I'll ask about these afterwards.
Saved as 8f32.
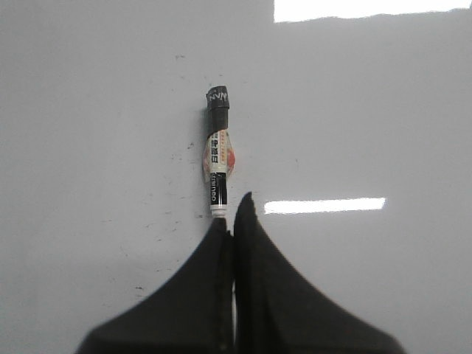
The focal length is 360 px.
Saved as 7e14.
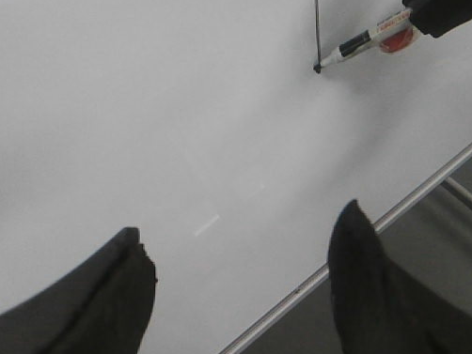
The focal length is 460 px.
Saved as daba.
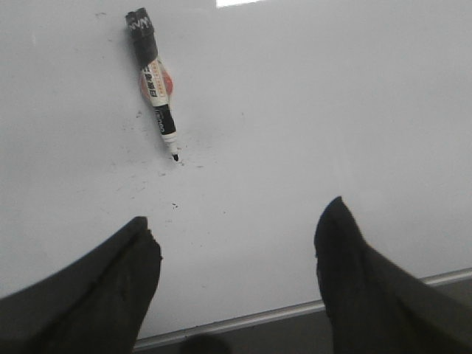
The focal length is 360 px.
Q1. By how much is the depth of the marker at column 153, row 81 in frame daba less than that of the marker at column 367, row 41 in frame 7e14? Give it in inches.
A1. 1.9 inches

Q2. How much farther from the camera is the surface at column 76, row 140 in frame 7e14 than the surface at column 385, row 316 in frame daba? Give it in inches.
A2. 10.3 inches

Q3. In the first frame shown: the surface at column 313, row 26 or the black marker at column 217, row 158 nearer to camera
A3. the black marker at column 217, row 158

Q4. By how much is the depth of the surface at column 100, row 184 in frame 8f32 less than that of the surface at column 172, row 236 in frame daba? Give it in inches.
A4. 2.6 inches

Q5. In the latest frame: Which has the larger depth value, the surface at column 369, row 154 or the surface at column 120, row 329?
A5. the surface at column 369, row 154

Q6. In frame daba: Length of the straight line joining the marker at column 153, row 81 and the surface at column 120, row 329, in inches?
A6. 10.1 inches

